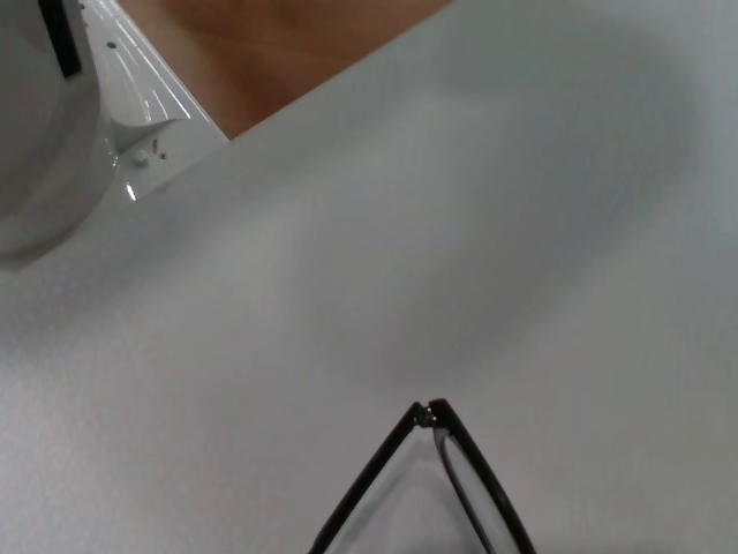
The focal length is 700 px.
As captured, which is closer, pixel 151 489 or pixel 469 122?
pixel 151 489

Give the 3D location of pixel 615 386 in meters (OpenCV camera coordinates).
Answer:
(0.077, 0.034, 0.226)

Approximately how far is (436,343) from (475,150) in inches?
2.65

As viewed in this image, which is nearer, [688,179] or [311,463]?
[311,463]

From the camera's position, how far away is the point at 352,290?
0.703 ft

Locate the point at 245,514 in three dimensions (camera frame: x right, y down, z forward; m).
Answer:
(-0.036, 0.065, 0.193)

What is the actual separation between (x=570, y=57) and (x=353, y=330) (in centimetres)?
12.8

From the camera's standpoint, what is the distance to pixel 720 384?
0.233 m

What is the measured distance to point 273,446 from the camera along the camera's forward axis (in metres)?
0.199

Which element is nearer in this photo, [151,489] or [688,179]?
[151,489]

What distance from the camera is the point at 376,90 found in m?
0.233

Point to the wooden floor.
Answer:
(290,45)

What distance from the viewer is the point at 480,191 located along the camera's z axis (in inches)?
9.12

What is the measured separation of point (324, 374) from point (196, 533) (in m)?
0.055

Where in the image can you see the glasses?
(430, 411)

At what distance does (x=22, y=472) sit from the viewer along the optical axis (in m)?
0.183

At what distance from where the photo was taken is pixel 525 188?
0.772ft

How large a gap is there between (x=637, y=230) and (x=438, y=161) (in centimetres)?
7.3

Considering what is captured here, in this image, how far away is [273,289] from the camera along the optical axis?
20.9 centimetres
